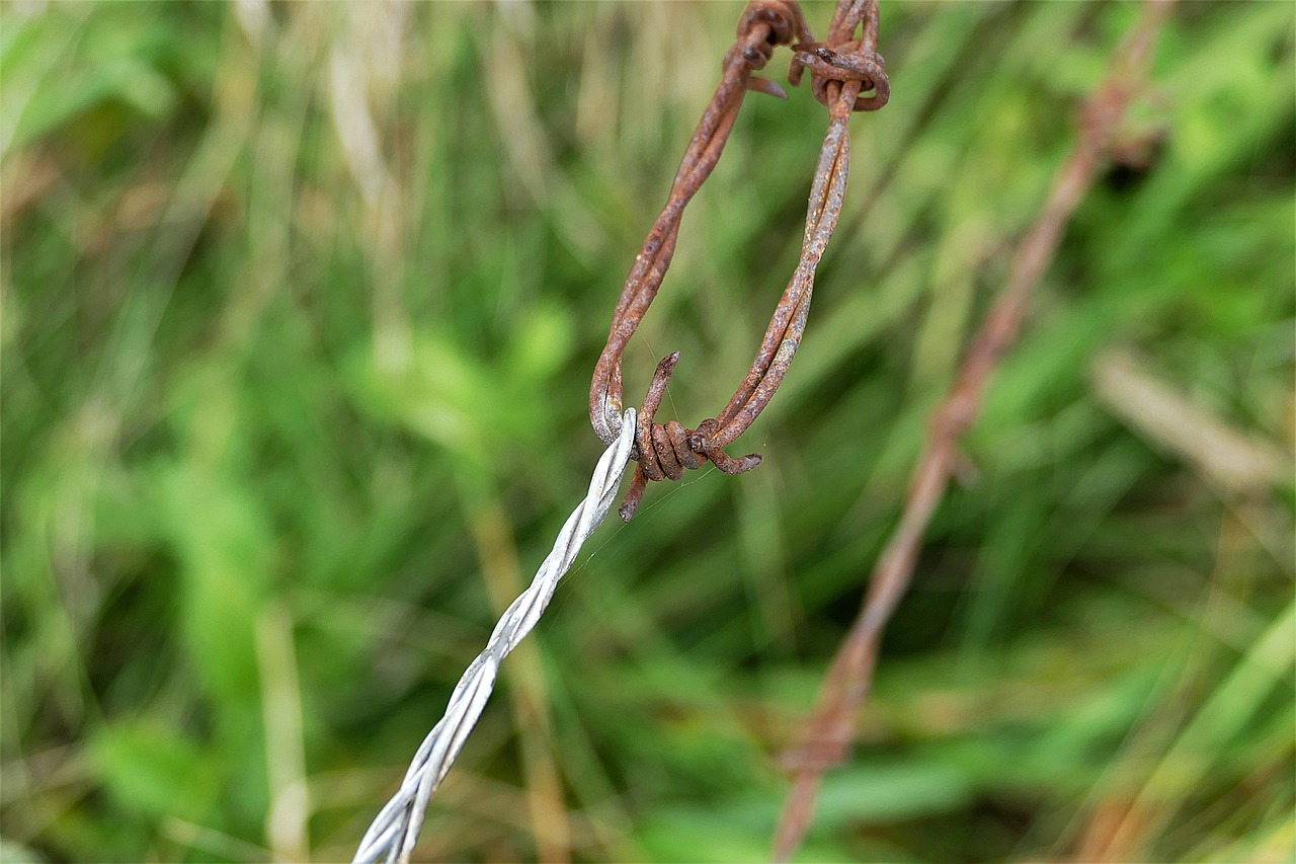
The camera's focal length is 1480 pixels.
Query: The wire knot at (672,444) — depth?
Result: 10.6in or so.
